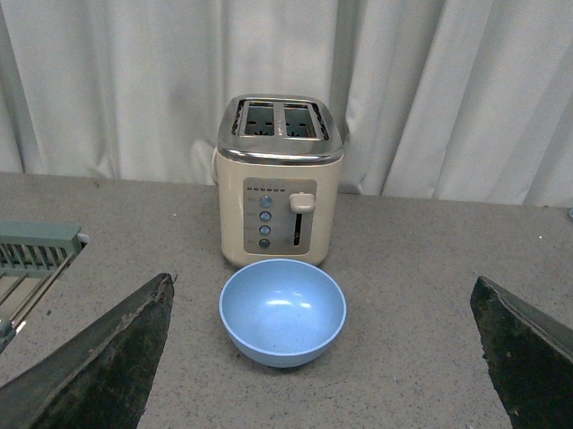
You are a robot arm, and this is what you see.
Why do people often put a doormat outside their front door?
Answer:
So that people can wipe dirt off their shoes before coming inside.
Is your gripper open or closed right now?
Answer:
It's open.
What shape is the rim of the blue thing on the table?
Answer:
Round.
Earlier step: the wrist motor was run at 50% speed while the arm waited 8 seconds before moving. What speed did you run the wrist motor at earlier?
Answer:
I ran the wrist motor at 50% speed.
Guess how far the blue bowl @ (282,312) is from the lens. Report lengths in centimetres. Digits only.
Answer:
43.8
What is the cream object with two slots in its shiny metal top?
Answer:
It's a toaster.
